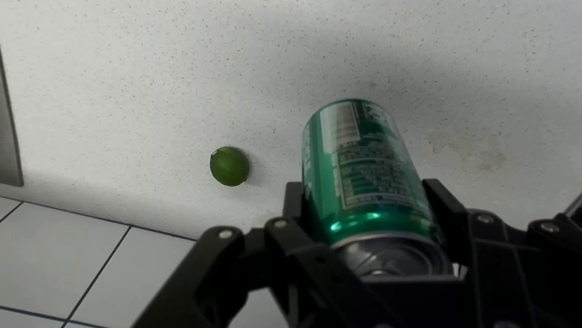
The distance separating the surface at (474, 66) and the can at (364, 166) is roughly 42.6 cm.
The can at (364, 166) appears at a camera distance of 14.2 cm.
As the crow flies, the surface at (15, 113) to the surface at (339, 285) is 67.4 cm.
For the surface at (474, 66) versus the surface at (339, 285), closer to the camera is the surface at (339, 285).
Comparing the surface at (251, 149) and the surface at (356, 137), the smaller distance from the camera belongs to the surface at (356, 137).
